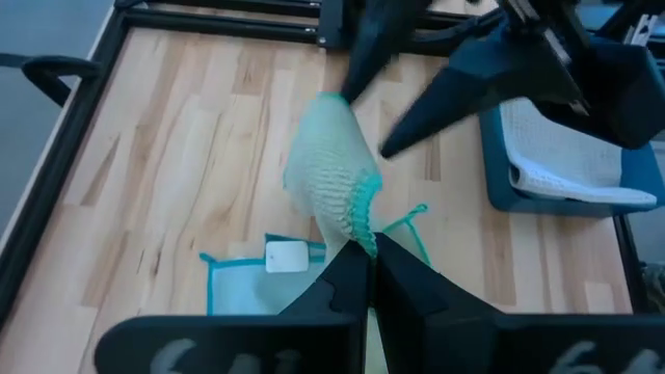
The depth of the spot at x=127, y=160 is 17.6 in.
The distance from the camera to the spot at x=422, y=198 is 17.5 in.
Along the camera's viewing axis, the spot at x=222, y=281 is 15.6 in out.
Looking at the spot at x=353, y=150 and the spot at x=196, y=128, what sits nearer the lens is the spot at x=353, y=150.
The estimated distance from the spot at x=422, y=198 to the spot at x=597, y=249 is 9.2 in.
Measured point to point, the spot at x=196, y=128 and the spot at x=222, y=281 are 8.5 in apart.
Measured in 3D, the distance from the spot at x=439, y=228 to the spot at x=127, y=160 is 16.6 in.
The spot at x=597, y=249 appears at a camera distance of 16.8 in.
